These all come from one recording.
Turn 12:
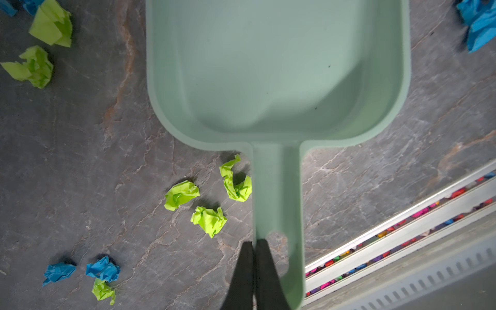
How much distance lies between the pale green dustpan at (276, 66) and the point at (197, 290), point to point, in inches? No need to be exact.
around 10 inches

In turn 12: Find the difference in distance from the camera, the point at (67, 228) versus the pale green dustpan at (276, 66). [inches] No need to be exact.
around 3 inches

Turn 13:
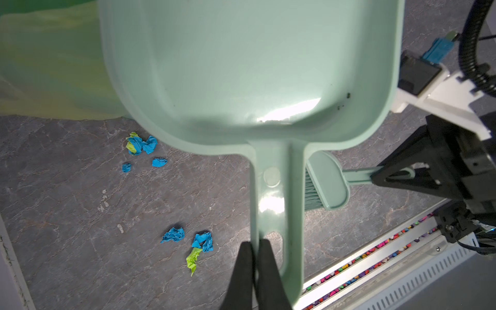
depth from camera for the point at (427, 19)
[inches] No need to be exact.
around 16 inches

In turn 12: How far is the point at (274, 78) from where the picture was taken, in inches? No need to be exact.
around 5 inches

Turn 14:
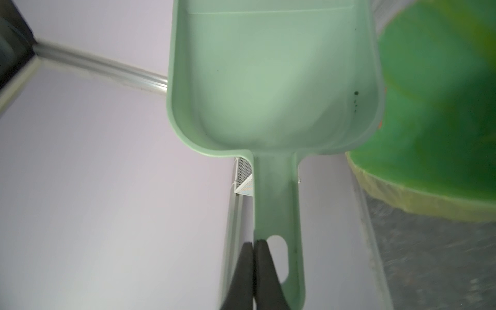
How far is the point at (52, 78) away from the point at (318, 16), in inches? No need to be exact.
around 26 inches

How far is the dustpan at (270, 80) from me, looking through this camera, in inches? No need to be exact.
around 6 inches

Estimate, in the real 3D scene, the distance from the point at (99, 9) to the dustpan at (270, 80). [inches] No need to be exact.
around 20 inches

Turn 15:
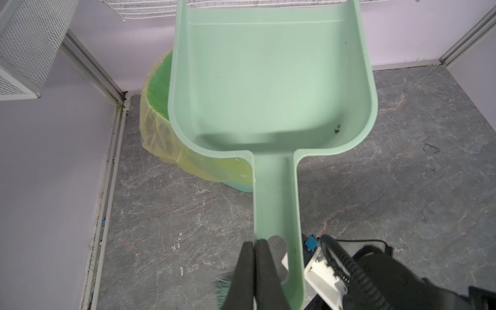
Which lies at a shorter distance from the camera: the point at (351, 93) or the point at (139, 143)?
the point at (351, 93)

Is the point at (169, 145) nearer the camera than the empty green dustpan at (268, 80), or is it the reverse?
the empty green dustpan at (268, 80)

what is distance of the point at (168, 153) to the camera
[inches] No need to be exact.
around 9 inches

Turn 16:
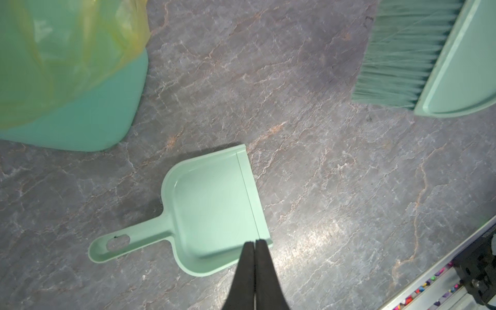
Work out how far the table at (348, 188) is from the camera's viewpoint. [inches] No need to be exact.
around 11 inches

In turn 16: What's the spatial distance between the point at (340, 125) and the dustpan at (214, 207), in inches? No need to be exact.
around 10 inches

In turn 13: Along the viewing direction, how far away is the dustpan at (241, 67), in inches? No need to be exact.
around 4 inches

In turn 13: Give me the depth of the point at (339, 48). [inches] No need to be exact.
around 4 inches

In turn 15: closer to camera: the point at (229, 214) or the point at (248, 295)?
the point at (248, 295)

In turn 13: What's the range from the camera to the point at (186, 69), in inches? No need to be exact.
around 4 inches

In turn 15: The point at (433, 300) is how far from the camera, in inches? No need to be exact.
around 5 inches

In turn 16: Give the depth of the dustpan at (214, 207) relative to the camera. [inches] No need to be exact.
around 10 inches

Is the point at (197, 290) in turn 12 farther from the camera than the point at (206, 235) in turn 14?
nope

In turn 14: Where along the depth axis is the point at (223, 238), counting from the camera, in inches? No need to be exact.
around 17 inches

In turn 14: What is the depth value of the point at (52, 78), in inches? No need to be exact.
around 18 inches

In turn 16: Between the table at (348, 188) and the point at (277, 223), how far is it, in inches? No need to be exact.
around 5 inches

